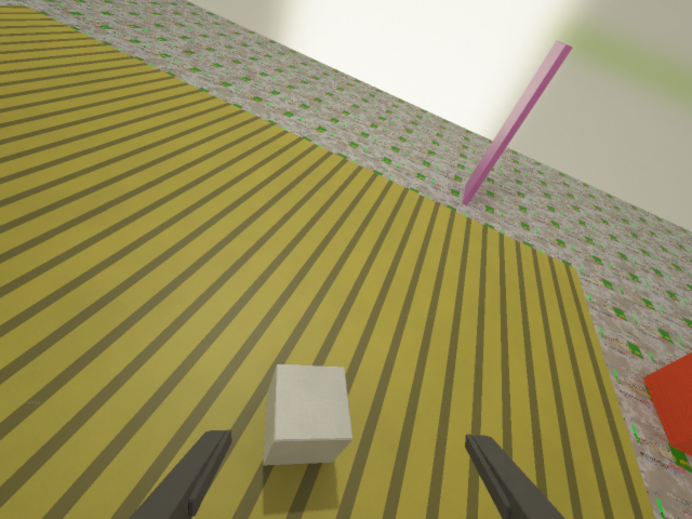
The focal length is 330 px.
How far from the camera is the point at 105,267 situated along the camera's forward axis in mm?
189

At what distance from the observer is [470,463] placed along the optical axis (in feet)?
0.567

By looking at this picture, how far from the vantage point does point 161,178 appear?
0.846 feet

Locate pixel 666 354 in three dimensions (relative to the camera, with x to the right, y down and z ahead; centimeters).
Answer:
(190.6, 56.3, 197.4)

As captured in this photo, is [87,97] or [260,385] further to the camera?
[87,97]

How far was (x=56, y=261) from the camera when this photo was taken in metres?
0.183

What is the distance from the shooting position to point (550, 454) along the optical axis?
0.625ft

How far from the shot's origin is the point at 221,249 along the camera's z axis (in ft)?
0.739

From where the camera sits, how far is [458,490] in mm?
161

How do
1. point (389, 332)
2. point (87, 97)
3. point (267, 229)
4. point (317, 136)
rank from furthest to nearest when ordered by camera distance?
point (317, 136) > point (87, 97) > point (267, 229) > point (389, 332)

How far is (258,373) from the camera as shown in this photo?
0.565ft

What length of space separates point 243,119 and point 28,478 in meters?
0.346

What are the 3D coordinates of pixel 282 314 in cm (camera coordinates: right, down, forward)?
(-3.9, 3.3, 20.3)

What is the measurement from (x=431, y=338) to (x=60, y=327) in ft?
0.681

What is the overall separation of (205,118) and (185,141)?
5.7cm

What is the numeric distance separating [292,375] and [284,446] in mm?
27

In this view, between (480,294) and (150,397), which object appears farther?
(480,294)
